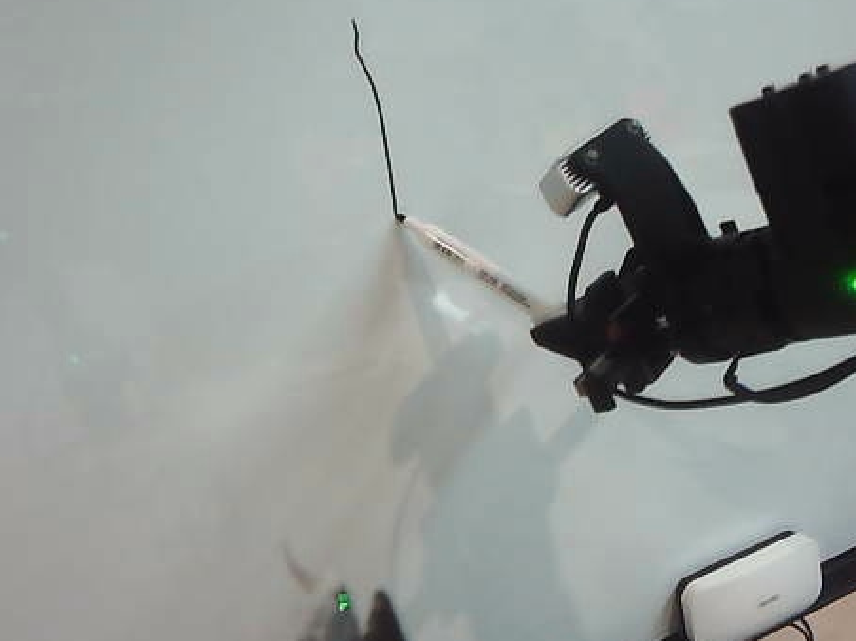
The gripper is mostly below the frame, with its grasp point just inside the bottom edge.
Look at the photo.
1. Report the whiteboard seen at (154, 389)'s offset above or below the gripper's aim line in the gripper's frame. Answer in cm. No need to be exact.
down by 22
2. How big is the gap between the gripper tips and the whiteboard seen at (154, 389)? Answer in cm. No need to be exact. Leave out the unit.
44
